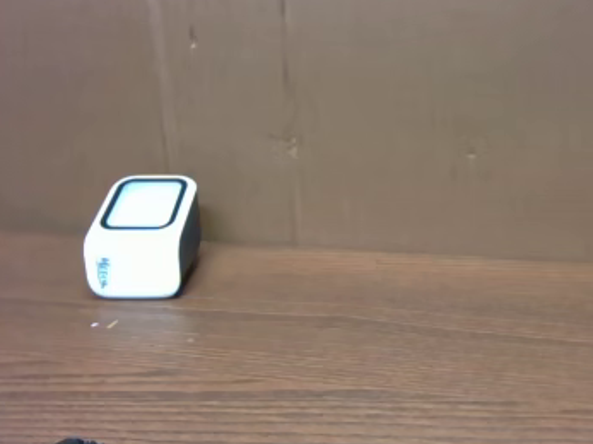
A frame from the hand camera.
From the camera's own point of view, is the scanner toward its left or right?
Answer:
left
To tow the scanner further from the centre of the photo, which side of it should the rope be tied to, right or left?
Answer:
left
